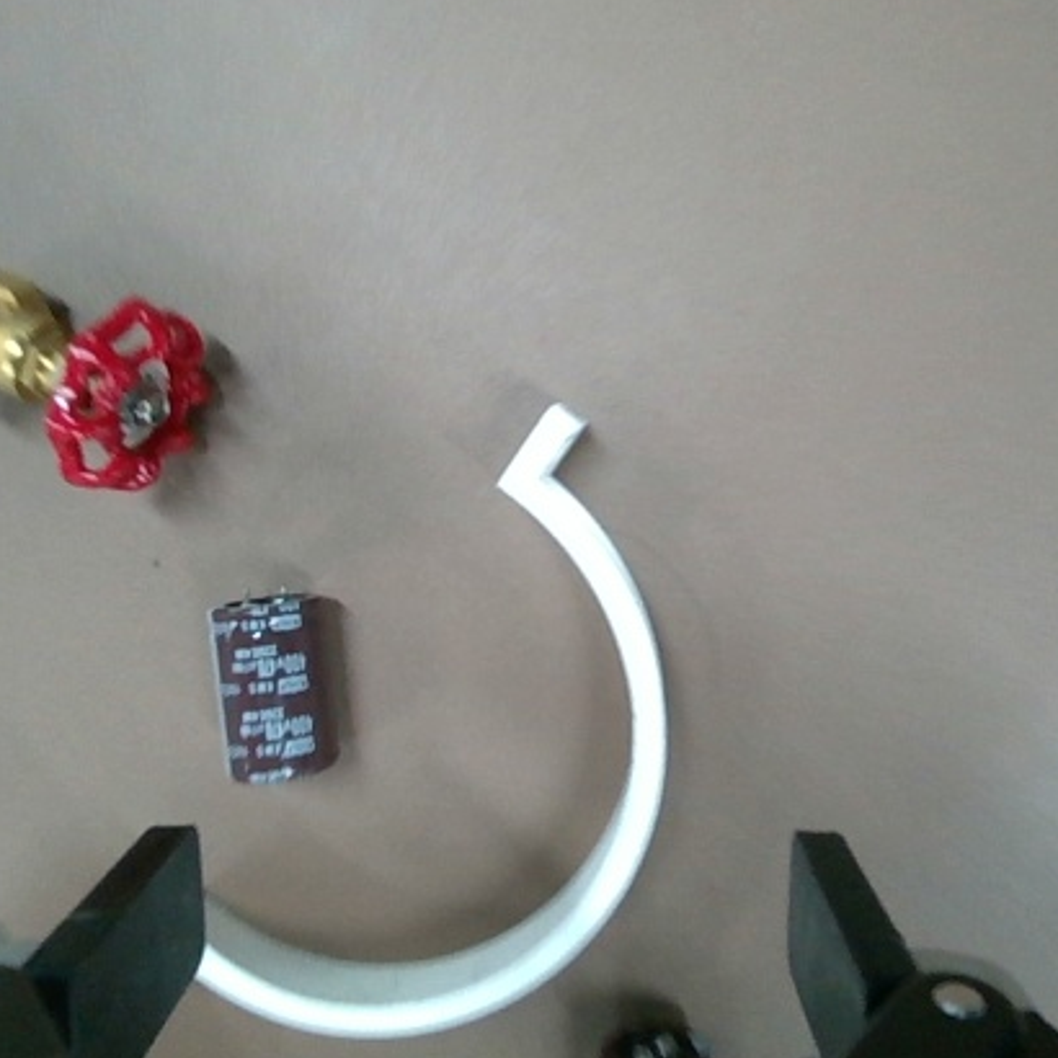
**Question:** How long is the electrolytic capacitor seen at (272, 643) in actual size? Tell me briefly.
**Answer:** Roughly 4.8 centimetres at its longest.

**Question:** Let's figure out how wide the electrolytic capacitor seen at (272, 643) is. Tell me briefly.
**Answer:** 2.7 centimetres wide.

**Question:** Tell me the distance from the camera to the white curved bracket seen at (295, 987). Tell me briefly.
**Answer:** Looks like 26.8 centimetres.

